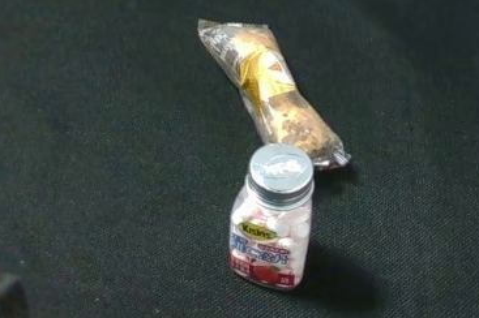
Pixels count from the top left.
1. Tell me the width of the capped bottle in the real world.
4.1 cm
2. Which lies at a shorter distance from the camera: the capped bottle or the snack packet?
The capped bottle
